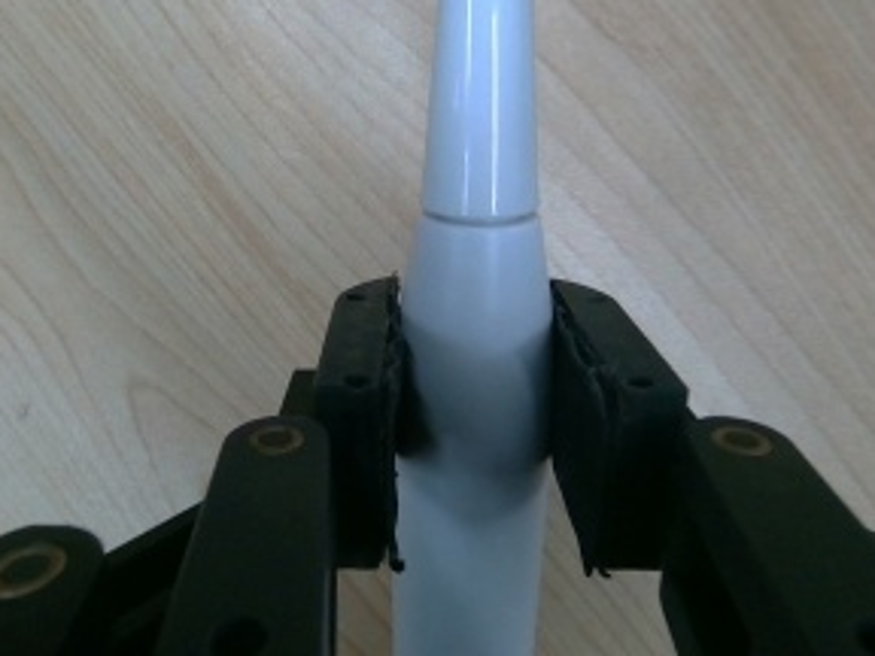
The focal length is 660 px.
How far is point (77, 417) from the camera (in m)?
0.150
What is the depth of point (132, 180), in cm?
14.6
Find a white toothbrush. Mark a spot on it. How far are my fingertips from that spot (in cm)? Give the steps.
Where the fingertips would meet: pixel (467, 329), depth ≈ 11.2 cm
White toothbrush: pixel (481, 201), depth ≈ 8.1 cm
Ahead = object depth - fingertip depth = 8.1 - 11.2 = -3.1 cm
Right of the fingertips ≈ -0.1 cm
Down from the fingertips ≈ -1.7 cm
Total distance = sqrt(ahead^2 + right^2 + down^2) = sqrt((-3.1)^2 + (-0.1)^2 + (-1.7)^2) = 3.5 cm
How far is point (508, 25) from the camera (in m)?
0.078
